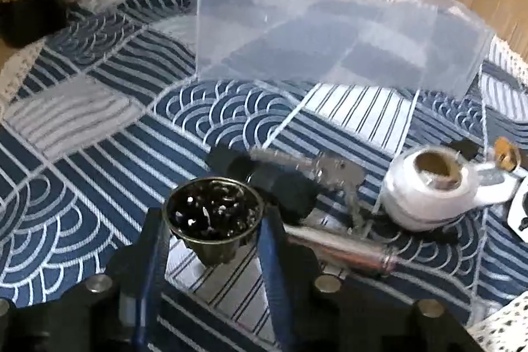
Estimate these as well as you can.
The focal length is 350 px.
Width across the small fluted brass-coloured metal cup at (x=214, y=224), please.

3.1 centimeters

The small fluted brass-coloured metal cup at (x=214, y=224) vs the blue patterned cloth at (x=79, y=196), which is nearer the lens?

the small fluted brass-coloured metal cup

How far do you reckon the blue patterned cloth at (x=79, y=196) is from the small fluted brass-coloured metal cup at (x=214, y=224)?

7.2 centimeters

